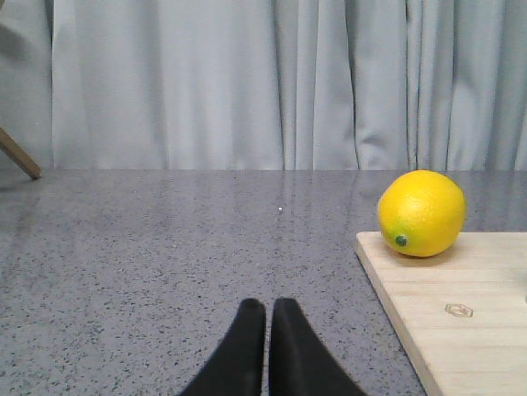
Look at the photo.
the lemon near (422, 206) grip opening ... 6.4 cm
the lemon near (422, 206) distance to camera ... 34.4 cm
